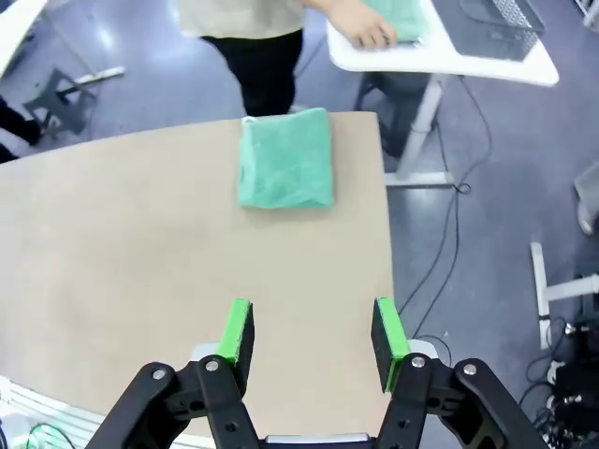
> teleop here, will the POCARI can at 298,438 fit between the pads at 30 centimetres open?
I can't find the POCARI can in this picture.
> Locate a folded mint-green terry towel with one point.
285,159
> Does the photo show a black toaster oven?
no
